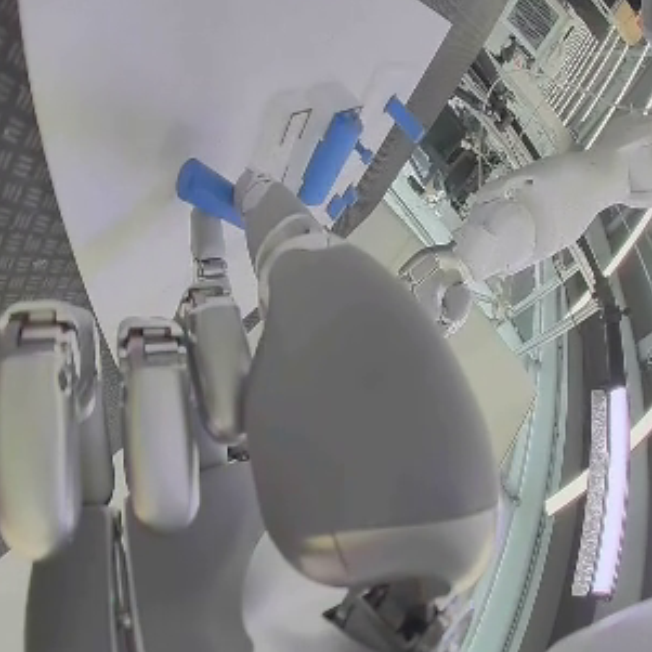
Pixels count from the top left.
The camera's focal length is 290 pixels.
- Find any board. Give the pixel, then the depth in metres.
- 133,27, 0.05m
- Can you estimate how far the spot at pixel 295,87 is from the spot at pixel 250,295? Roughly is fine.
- 0.25m.
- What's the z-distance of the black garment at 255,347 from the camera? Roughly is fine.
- No black garment in this image.
